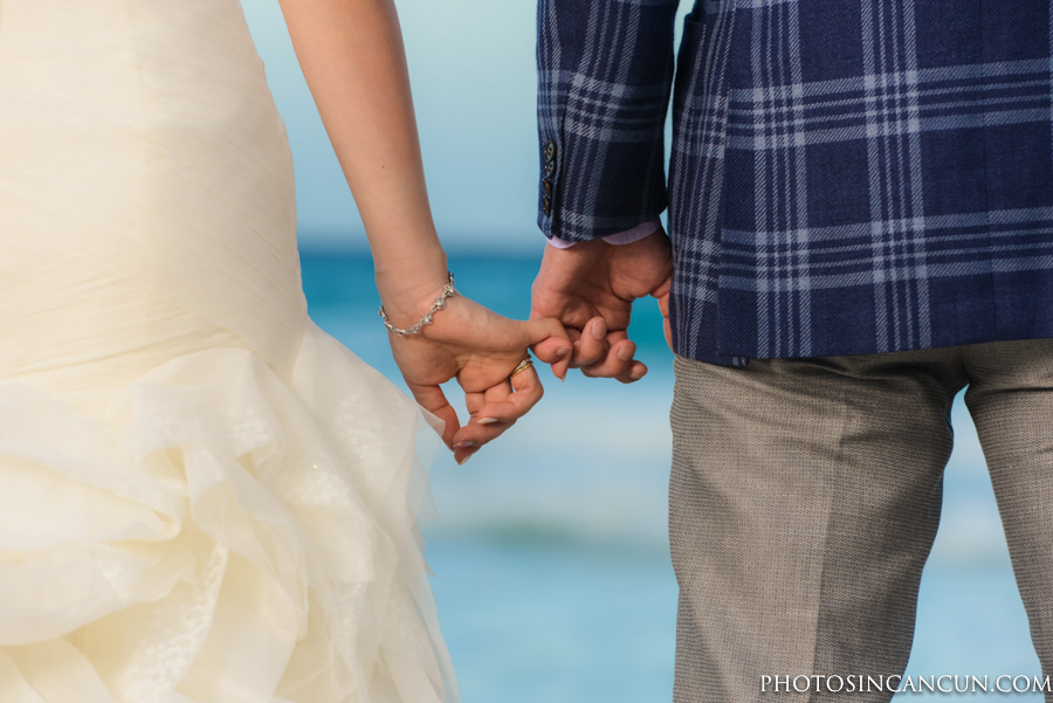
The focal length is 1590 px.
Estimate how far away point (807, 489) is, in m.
1.166
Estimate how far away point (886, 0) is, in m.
1.084
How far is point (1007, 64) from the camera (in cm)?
107.3
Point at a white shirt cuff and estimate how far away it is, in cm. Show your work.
Location: (617, 236)
Endpoints: (550, 246), (661, 225)
Apparent span = √((661 - 550)² + (246 - 225)²) = 113 px
True span ≈ 9.4 cm
Depth = focal length × true span / apparent span = 1590 × 9.4 / 113 = 132.3 cm
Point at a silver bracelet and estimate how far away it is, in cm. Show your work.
Location: (426, 315)
Endpoints: (392, 331), (456, 290)
Apparent span = √((456 - 392)² + (331 - 290)²) = 76 px
True span ≈ 6.3 cm
Depth = focal length × true span / apparent span = 1590 × 6.3 / 76 = 131.8 cm
